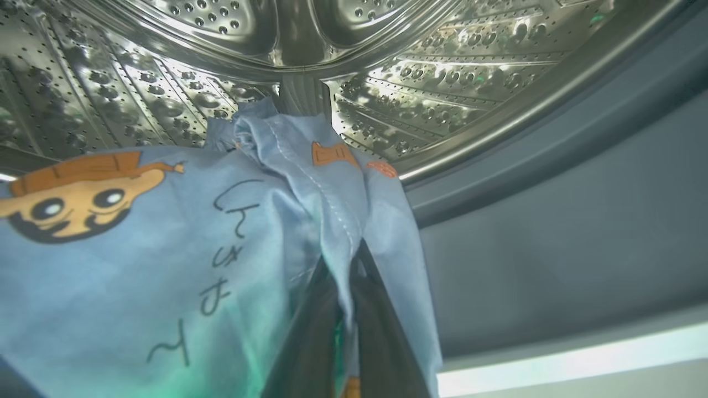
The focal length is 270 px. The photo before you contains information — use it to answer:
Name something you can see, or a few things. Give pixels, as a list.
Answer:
- steel drum (388,83)
- grey rubber seal (552,221)

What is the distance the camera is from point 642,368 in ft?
0.430

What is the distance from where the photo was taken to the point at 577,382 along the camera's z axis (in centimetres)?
14.7
